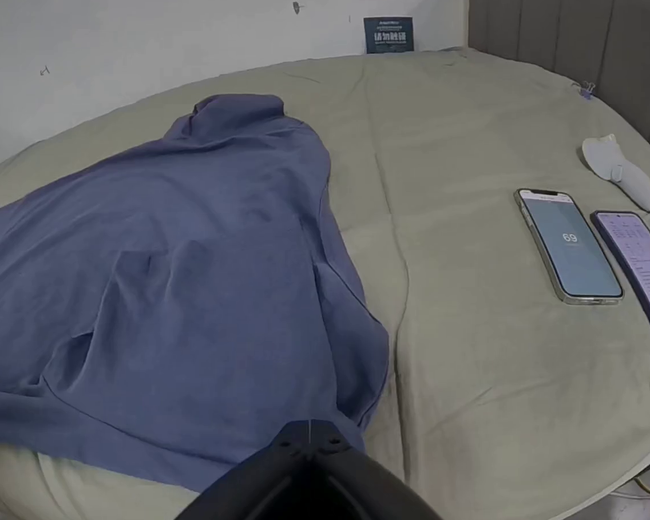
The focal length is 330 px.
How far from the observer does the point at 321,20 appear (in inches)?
36.07

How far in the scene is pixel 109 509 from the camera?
0.131 meters

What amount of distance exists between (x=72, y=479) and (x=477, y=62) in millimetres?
1029

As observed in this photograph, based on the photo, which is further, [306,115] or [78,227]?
[306,115]

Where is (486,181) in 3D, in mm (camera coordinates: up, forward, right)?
(86, 313, 170)

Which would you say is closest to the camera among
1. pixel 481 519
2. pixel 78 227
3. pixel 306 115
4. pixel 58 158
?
pixel 481 519

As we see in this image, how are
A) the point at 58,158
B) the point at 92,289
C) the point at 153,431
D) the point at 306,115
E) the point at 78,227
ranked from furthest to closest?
the point at 58,158
the point at 306,115
the point at 78,227
the point at 92,289
the point at 153,431

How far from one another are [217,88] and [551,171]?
0.754m

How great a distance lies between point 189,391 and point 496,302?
215 mm

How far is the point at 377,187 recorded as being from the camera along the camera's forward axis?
317 mm

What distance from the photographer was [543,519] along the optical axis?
112 millimetres

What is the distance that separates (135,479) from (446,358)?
20.9 centimetres

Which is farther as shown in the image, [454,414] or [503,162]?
[503,162]

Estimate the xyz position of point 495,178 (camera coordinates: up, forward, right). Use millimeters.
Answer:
(90, 315, 184)

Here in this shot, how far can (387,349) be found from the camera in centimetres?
18.6

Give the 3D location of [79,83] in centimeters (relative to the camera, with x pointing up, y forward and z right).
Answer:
(68.7, 86.8, -89.5)

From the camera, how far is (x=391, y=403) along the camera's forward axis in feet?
0.561

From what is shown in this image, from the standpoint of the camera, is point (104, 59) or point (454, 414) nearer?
point (454, 414)

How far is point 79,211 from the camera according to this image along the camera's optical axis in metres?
0.358

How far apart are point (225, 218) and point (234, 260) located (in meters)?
0.068

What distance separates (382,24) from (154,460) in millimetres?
1267

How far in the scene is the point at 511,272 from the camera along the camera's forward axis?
9.03 inches

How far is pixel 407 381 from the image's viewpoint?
0.587 feet
